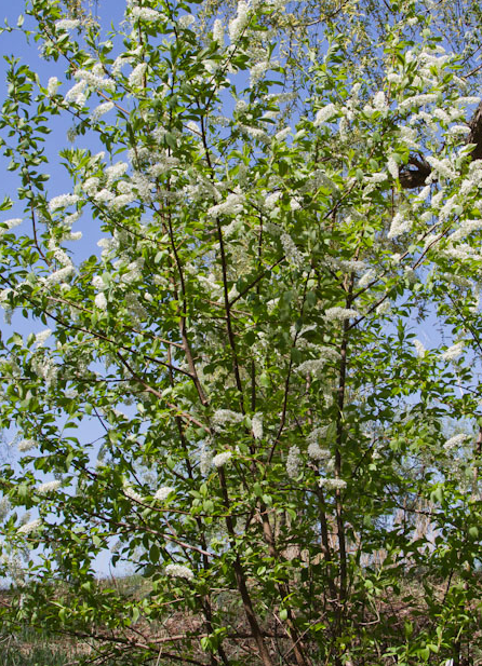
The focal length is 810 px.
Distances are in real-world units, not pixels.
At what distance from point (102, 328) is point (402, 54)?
132 cm

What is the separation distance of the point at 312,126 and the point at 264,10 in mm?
369

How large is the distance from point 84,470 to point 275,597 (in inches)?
29.4

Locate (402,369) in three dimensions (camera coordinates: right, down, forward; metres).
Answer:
(0.56, 0.13, 2.81)

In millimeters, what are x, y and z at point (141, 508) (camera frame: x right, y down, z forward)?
(-326, 575, 2668)

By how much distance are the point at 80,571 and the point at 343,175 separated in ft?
5.19

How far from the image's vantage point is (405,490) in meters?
2.65

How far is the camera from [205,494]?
94.4 inches

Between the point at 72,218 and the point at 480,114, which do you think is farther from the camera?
the point at 480,114

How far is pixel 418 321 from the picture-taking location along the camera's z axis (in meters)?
3.70

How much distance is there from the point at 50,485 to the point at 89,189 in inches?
36.1

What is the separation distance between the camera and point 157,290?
253 cm

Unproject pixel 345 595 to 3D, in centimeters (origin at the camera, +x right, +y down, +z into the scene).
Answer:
(34, 86, 267)

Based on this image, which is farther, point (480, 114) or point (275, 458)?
point (480, 114)

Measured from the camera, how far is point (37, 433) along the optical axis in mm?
2645

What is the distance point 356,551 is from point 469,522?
41 centimetres

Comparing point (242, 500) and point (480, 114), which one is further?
point (480, 114)

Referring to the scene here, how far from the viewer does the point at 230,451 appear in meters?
2.29

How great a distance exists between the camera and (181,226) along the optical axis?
2.64 m

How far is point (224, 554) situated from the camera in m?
2.46

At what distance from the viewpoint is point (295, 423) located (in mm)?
2848
